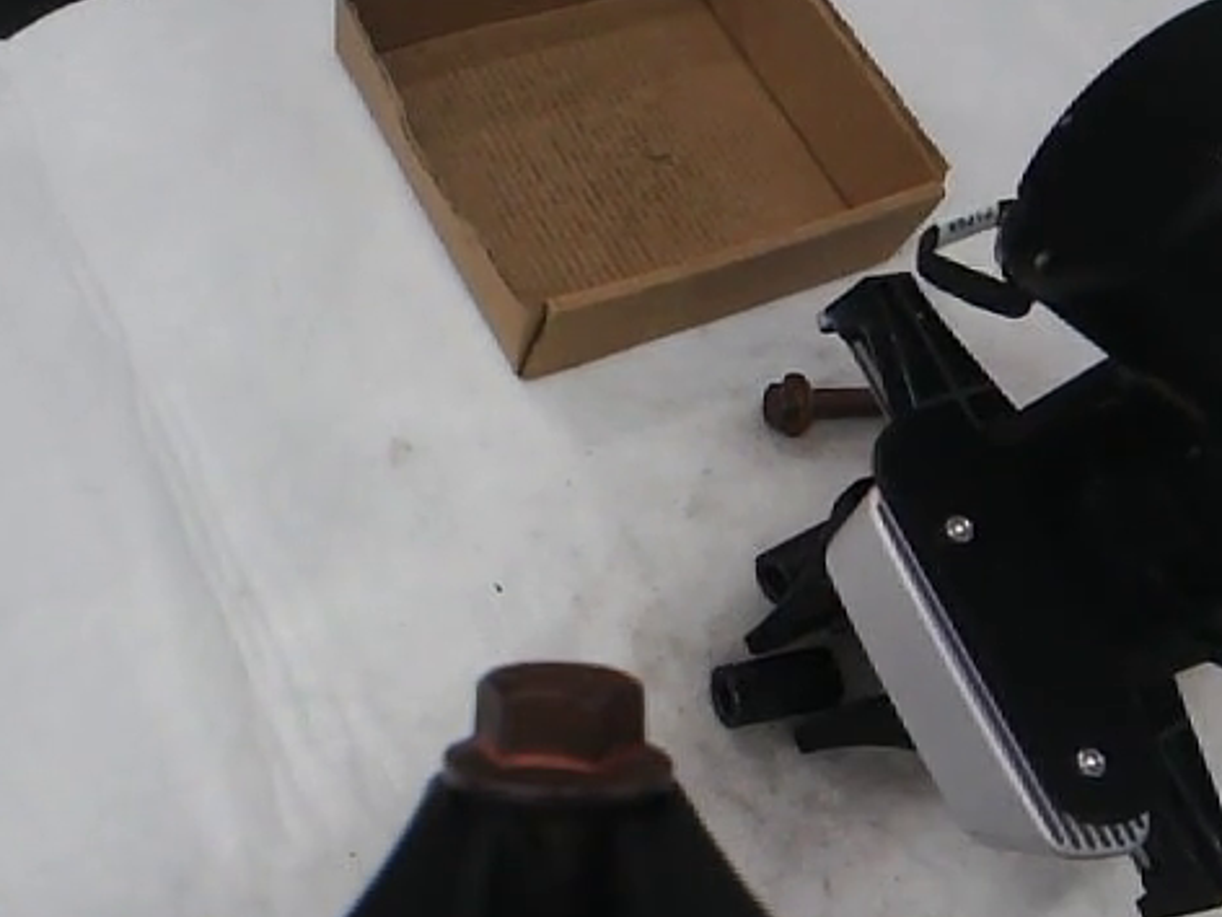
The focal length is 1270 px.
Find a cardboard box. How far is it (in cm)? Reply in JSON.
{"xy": [721, 281], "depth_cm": 39.9}
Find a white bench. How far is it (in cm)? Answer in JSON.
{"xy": [6, 459], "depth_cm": 36.0}
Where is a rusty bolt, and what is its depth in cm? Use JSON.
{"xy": [570, 718], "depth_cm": 10.8}
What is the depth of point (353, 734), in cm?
34.1
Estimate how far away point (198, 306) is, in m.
0.394
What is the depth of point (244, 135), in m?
0.428
